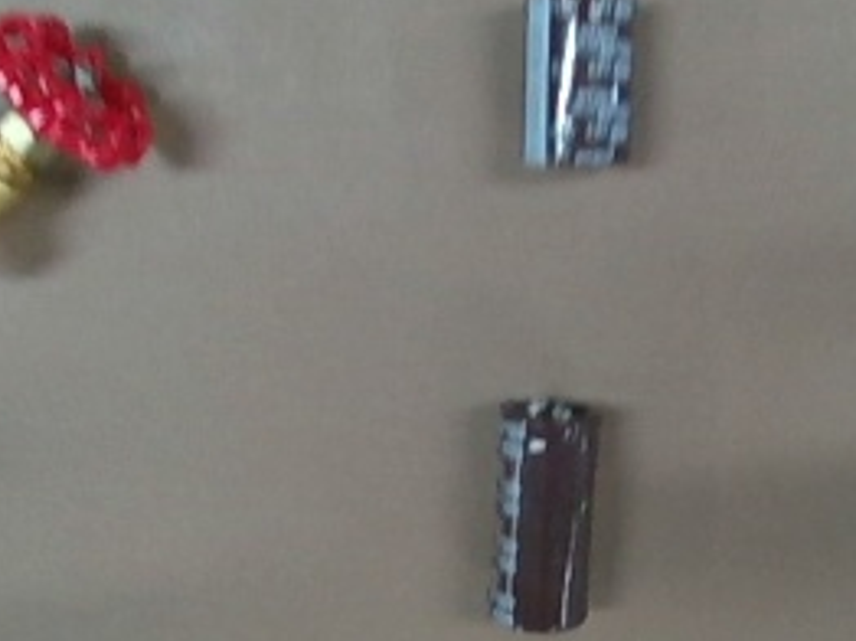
What is the depth value of the dark brown cylindrical electrolytic capacitor at x=547, y=436 in m? No need to be exact. 0.35 metres
What would a ruler say the dark brown cylindrical electrolytic capacitor at x=547, y=436 is, lengthwise in m? No need to be exact. 0.06 metres
